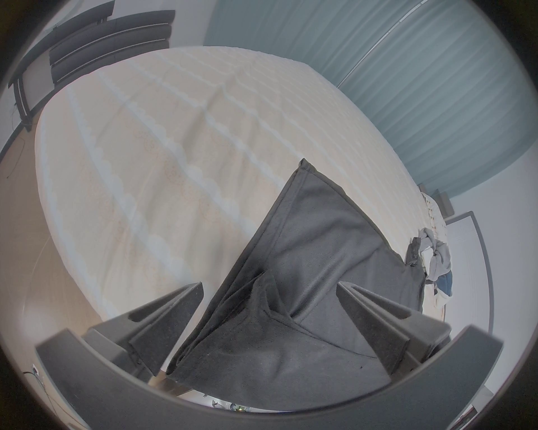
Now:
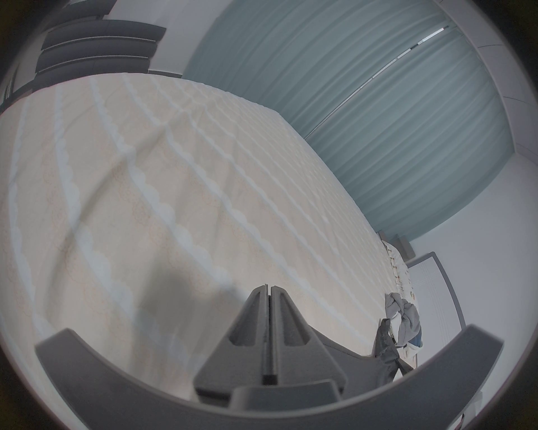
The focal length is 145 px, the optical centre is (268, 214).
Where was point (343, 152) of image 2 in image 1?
[379, 99]
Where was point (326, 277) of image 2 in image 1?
[359, 176]
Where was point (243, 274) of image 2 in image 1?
[301, 149]
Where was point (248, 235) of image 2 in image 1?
[301, 133]
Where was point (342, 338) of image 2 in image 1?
[376, 224]
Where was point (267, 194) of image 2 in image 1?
[309, 116]
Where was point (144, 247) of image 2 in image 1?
[245, 125]
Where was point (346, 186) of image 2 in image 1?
[384, 133]
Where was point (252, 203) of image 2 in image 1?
[301, 118]
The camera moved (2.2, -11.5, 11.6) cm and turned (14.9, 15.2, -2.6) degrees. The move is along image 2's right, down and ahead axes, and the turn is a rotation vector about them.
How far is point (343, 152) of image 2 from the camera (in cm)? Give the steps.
Match in image 1: (379, 99)
Lens distortion: too large to triangulate
Depth by eye: about 120.0 cm
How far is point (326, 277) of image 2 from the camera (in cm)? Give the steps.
Match in image 1: (359, 176)
Lens distortion: too large to triangulate
Depth by eye: about 25.5 cm
